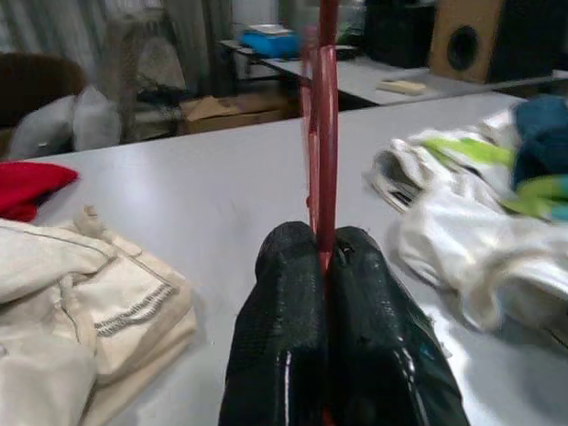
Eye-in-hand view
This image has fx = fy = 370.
the point at 42,297 depth beyond the point at 46,365 (inches) = 2.9
nearer the camera, the point at 438,326 or the point at 537,284 = point at 537,284
closer to viewer the point at 483,245 vs the point at 187,388 = point at 187,388
direct distance the point at 438,326–the point at 42,297 (inches) = 11.5
